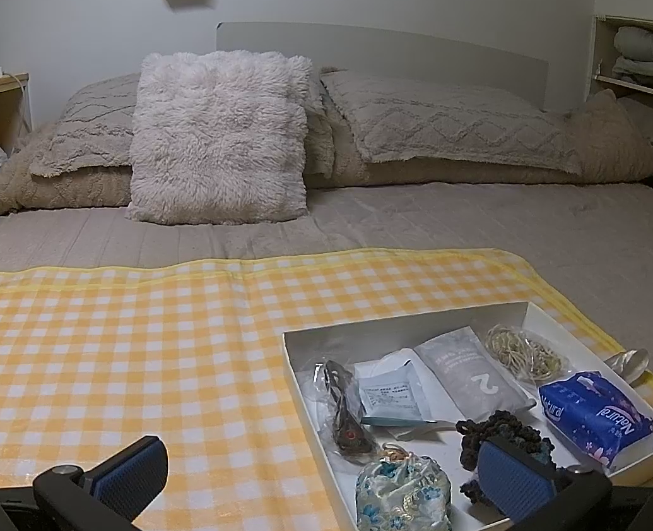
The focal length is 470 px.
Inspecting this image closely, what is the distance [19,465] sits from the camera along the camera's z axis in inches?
12.52

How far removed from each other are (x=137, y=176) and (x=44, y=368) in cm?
52.6

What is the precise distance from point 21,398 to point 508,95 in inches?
58.34

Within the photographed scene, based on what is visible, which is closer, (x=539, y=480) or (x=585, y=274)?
(x=539, y=480)

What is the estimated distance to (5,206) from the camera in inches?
34.35

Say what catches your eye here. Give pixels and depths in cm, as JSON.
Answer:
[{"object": "small paper packet", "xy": [386, 394], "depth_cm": 44.0}, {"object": "yellow checked cloth", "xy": [84, 362], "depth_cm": 47.4}, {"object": "grey sachet", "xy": [472, 375], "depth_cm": 44.3}, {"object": "blue tissue pack", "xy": [595, 420], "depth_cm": 34.2}, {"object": "shallow white box", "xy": [538, 315], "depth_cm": 53.2}, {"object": "floral drawstring pouch", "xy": [402, 494], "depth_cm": 28.9}]

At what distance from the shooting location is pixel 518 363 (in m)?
0.479

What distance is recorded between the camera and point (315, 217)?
36.39 inches

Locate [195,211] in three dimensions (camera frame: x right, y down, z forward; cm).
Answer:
(-24.6, -10.6, 86.5)

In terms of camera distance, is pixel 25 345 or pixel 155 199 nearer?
pixel 25 345

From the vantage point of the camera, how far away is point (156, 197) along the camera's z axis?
2.844 feet

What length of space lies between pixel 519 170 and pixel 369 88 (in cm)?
46.0

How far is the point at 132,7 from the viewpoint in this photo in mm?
1106

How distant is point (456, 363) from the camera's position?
0.464 meters

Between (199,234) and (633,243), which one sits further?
(633,243)

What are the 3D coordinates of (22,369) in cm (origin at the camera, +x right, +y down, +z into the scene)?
(-34.4, 10.6, 44.3)

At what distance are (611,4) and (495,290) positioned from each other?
1.480 metres

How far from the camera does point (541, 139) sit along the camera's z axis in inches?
47.80
